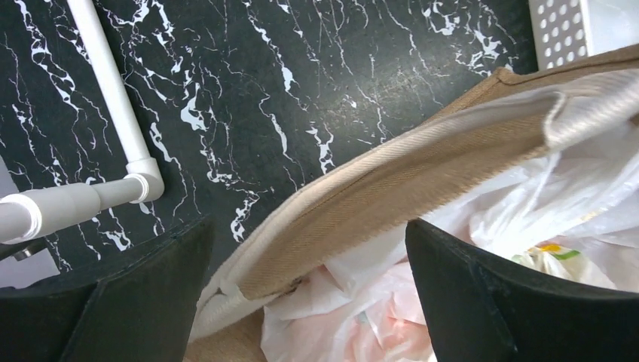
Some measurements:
**Question:** quick check: pixel (586,99) or pixel (325,218) closer to cam?
[1] pixel (325,218)
[2] pixel (586,99)
**Answer:** 2

**Question:** At what distance from the camera does pixel (169,145) appear?
[1] 264 millimeters
[2] 614 millimeters
[3] 936 millimeters
[4] 403 millimeters
**Answer:** 4

**Question:** Depth of pixel (630,207) from the viewer?
[1] 185 millimeters
[2] 86 millimeters
**Answer:** 1

**Question:** Check whether the distance from the camera to pixel (632,170) exceeds 100 millimeters.
[1] Yes
[2] No
**Answer:** 1

**Question:** Distance between pixel (586,99) and pixel (325,218) please
[1] 51 millimeters
[2] 106 millimeters
[3] 25 millimeters
[4] 218 millimeters
**Answer:** 2

**Question:** Please estimate how far pixel (632,170) lies from pixel (568,282).
[1] 64 millimeters
[2] 213 millimeters
[3] 390 millimeters
[4] 116 millimeters
**Answer:** 4

**Question:** Camera distance of pixel (59,290)?
[1] 97 millimeters
[2] 64 millimeters
**Answer:** 2

**Question:** Estimate how far from the lens pixel (568,282) is.
[1] 78 millimeters
[2] 10 millimeters
[3] 39 millimeters
[4] 20 millimeters
**Answer:** 1

